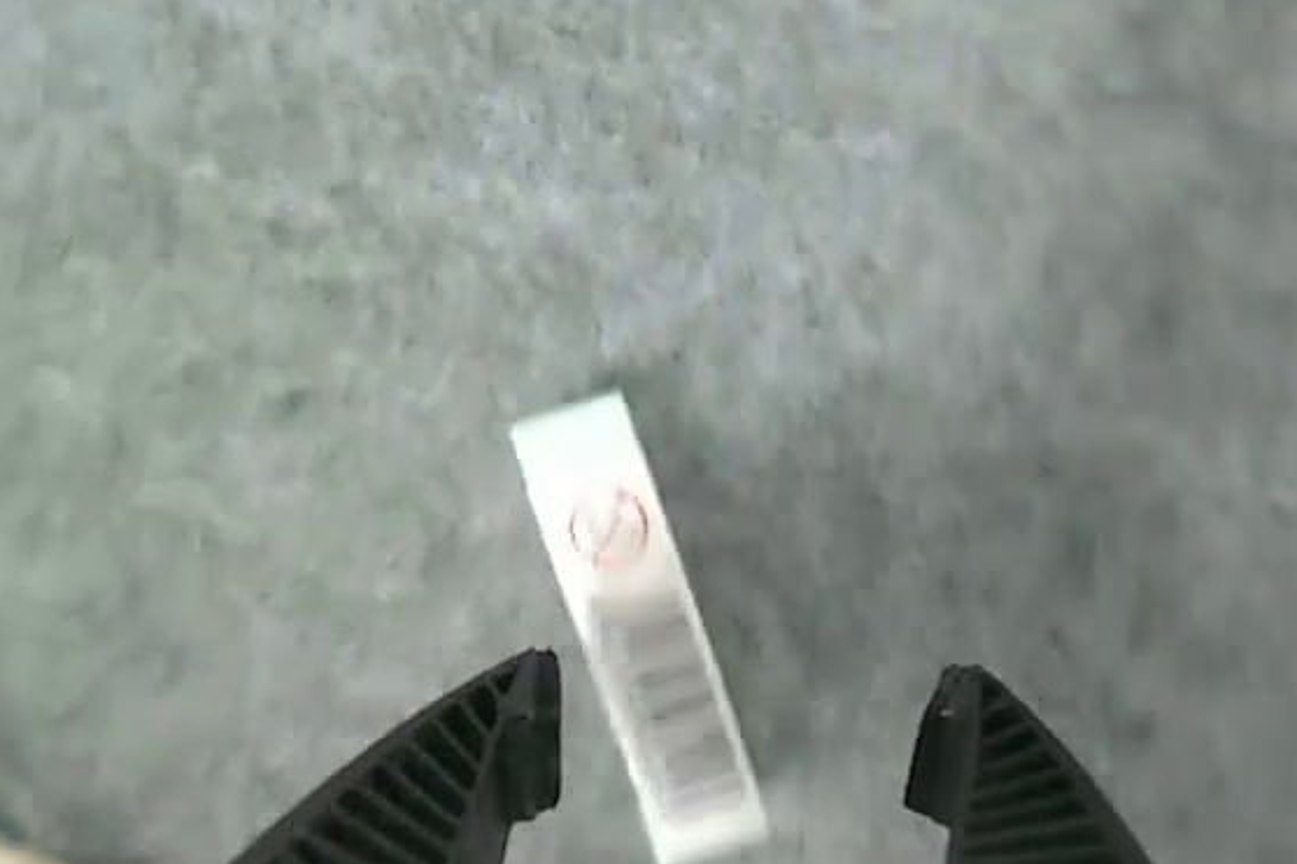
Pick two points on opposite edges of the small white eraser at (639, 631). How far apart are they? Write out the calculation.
Real span ≈ 1.5 cm
Edge pixels: (584, 650), (697, 612)
Span in pixels = √((697 − 584)² + (650 − 612)²) = 119 px
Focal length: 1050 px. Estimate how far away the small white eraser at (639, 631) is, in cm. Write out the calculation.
Distance from the camera = focal length × real span / span in pixels = 1050 × 1.5 / 119 = 13.2 cm
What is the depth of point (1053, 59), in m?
0.147
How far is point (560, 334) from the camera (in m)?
0.148
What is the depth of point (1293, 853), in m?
0.149
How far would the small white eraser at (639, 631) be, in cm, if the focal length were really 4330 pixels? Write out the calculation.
Distance from the camera = focal length × real span / span in pixels = 4330 × 1.5 / 119 = 54.6 cm
